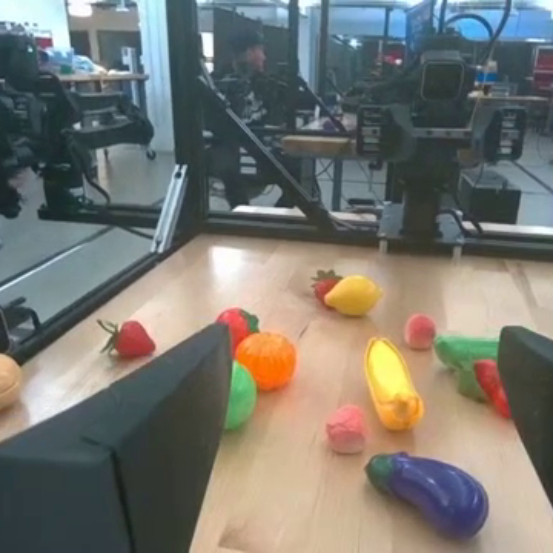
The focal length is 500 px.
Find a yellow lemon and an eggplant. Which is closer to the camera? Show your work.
Yellow lemon: at (354, 294), depth: about 53.1 cm
Eggplant: at (432, 484), depth: about 28.8 cm
Compare the depths: 28.8 < 53.1
Closer to the camera: eggplant
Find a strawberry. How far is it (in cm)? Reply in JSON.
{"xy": [132, 344], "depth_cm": 44.8}
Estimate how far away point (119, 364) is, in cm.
44.4
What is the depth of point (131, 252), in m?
0.758
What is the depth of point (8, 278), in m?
2.665
